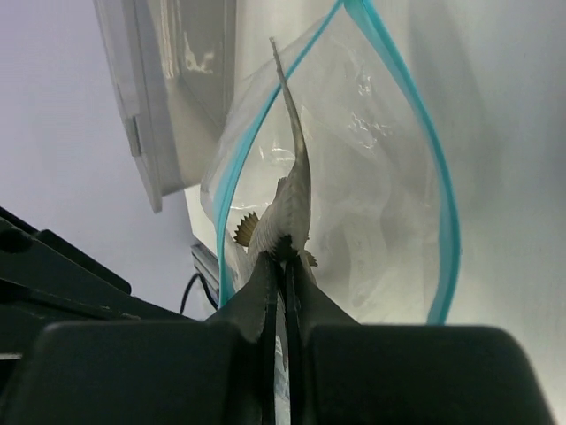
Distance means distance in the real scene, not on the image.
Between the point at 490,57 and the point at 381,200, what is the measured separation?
94 millimetres

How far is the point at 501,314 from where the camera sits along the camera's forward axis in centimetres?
13.4

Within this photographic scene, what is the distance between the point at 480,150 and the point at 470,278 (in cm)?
5.3

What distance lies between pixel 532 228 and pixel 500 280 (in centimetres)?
2.5

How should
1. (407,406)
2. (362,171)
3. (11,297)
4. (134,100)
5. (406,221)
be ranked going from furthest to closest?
(134,100), (362,171), (406,221), (11,297), (407,406)

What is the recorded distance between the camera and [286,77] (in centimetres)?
24.8

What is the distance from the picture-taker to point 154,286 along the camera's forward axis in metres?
0.731

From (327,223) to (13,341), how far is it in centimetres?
18.5

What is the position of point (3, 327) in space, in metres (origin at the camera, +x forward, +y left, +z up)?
(0.096, 0.079, -0.031)

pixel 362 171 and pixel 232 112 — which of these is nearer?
pixel 362 171

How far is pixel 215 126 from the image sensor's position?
0.376 meters

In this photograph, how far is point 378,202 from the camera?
20.1cm

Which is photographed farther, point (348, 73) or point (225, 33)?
point (225, 33)

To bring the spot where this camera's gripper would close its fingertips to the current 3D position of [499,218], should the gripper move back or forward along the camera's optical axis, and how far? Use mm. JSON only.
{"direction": "back", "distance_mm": 22}

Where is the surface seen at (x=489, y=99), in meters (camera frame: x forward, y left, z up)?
(0.120, -0.071, 0.041)

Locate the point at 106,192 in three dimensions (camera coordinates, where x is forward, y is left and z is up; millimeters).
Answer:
(655, 342, 45)

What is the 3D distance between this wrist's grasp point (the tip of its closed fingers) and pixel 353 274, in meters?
0.099

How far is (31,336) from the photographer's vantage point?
0.097m

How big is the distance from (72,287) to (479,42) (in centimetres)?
15.7

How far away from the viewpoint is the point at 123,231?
2.239ft

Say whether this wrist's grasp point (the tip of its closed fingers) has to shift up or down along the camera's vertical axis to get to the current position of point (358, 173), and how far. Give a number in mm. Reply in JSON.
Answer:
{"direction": "up", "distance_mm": 45}

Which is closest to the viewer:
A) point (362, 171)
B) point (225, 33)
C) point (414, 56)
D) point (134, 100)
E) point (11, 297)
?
point (11, 297)

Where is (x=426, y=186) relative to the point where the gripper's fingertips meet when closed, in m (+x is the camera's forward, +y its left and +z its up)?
(0.017, -0.069, 0.034)

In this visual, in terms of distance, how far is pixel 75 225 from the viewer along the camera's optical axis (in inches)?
25.23

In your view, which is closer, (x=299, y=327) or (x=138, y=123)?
(x=299, y=327)

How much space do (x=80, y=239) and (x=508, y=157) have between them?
709mm

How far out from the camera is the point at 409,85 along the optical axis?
153mm
